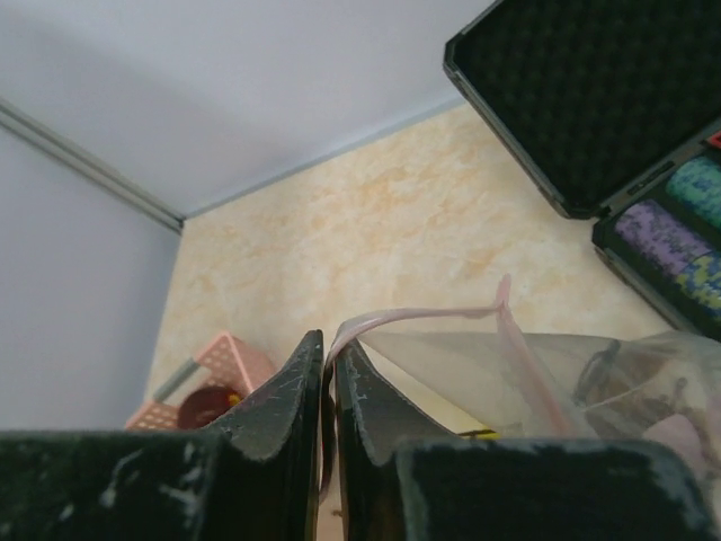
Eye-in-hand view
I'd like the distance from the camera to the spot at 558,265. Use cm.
50cm
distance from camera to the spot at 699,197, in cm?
40cm
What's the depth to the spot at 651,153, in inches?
18in
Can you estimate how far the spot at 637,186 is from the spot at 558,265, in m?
0.10m
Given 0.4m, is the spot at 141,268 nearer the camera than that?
Nope
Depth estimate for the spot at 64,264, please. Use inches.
30in
